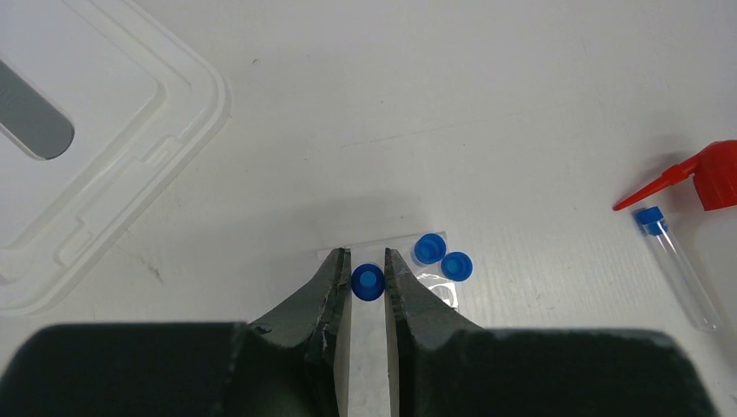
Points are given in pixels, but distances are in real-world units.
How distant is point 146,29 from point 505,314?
0.321 m

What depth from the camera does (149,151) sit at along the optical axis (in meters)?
0.255

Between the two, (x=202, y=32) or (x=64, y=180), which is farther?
(x=202, y=32)

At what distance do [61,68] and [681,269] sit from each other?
0.448 metres

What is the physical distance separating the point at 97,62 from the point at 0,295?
0.551 feet

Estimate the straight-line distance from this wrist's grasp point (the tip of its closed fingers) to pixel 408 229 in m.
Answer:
0.106

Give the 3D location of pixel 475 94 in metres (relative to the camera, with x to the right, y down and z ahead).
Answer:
(0.073, -0.084, 0.269)

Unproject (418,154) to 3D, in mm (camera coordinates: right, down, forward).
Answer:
(31, -40, 262)

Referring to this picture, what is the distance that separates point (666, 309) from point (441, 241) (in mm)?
183

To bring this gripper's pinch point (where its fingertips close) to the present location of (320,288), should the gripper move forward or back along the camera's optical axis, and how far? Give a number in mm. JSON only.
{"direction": "back", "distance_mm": 49}

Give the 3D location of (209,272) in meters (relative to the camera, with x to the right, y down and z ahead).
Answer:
(-0.110, 0.041, 0.252)

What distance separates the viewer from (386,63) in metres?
0.276

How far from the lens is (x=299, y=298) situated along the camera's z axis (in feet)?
0.304

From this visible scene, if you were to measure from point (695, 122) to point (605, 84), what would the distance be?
0.217ft

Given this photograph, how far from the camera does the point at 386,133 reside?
0.266 metres

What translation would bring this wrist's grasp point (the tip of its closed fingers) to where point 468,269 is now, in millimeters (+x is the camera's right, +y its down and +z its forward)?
(41, 6, 8)

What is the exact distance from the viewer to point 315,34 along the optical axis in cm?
28.2

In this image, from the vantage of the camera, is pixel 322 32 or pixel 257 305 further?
pixel 322 32

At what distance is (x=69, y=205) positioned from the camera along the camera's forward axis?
24.9 cm

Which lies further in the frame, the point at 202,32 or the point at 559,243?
the point at 202,32

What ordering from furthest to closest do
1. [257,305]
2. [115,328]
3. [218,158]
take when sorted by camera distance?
[218,158] → [257,305] → [115,328]

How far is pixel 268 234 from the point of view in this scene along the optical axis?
0.837 feet

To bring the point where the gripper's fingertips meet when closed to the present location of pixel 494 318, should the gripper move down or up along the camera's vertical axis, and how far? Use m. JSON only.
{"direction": "down", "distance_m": 0.050}

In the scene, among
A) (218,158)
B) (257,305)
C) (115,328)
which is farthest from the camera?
(218,158)

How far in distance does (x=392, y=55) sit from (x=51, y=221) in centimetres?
26.0

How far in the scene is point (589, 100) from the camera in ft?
0.871

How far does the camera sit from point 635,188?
0.253 metres
